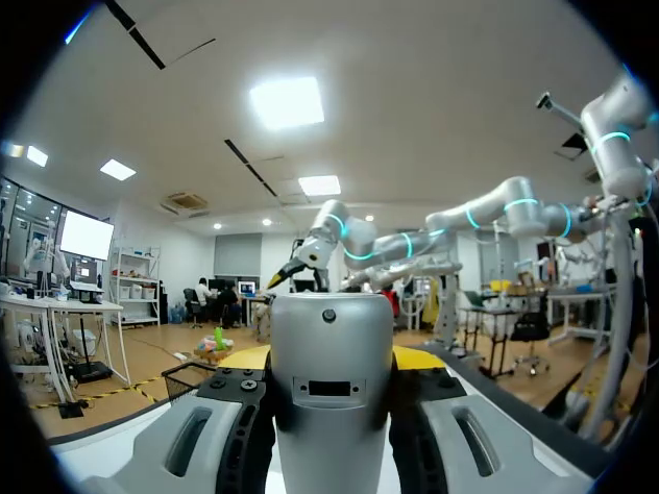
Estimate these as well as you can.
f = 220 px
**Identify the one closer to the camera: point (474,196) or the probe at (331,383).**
the probe at (331,383)

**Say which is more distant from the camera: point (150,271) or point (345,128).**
point (150,271)

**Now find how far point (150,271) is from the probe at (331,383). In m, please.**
~5.43 m

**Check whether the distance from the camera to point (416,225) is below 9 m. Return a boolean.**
true

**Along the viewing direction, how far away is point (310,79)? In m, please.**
~1.40 m

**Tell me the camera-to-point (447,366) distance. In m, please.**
~0.49 m

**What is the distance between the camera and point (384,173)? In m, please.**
~3.10 m

